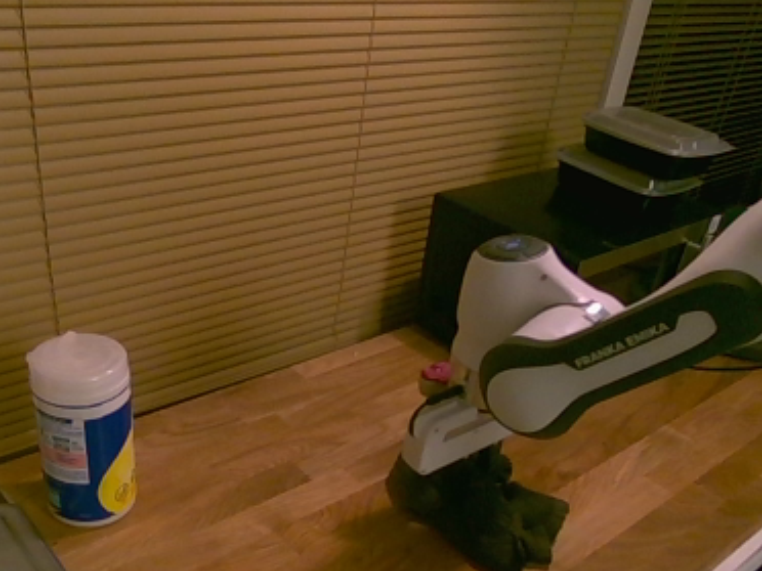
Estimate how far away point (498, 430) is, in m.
0.928
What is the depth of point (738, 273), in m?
0.588
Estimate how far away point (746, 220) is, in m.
0.610
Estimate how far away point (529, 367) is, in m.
0.697
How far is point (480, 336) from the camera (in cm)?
81.2
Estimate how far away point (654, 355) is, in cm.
63.4
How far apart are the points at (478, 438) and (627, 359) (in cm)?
28.5
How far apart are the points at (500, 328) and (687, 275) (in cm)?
20.5
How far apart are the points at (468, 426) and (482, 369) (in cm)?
16.0
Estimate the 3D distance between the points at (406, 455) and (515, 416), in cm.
19.8
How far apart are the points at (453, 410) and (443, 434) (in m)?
0.029
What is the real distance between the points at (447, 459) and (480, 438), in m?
0.047
